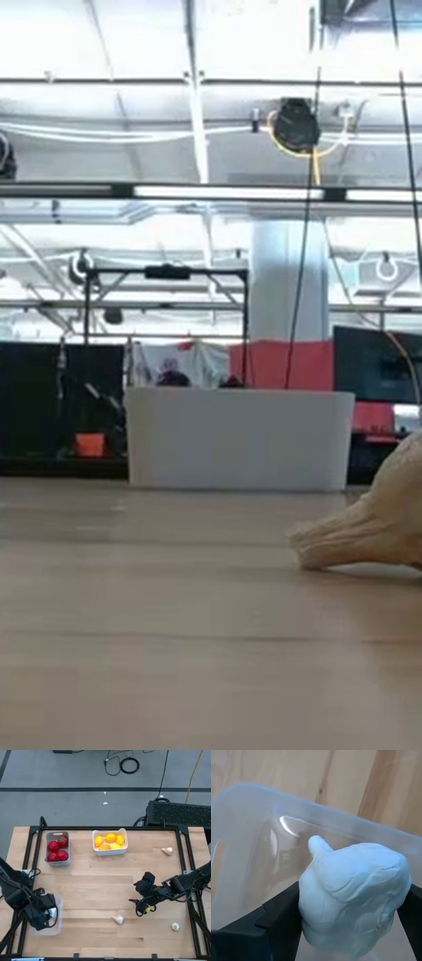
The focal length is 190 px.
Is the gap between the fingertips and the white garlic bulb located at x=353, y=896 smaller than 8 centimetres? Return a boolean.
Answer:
true
